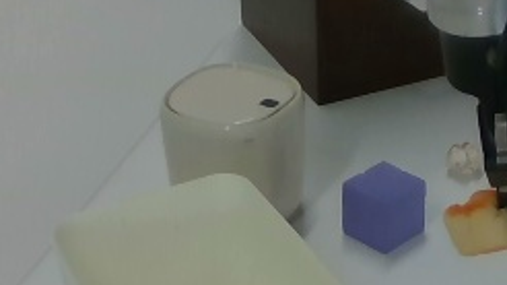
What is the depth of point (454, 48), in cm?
86.9
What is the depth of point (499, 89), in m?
0.87
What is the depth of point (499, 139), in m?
0.89
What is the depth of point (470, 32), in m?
0.84
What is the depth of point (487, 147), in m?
0.93
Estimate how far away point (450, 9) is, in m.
0.84
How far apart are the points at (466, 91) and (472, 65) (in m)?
0.03
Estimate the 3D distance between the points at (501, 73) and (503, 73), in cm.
0.1
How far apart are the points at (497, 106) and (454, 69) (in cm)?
4.0
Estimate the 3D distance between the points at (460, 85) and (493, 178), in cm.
7.5
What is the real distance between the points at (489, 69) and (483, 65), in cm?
0.5
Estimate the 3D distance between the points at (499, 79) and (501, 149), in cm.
5.1
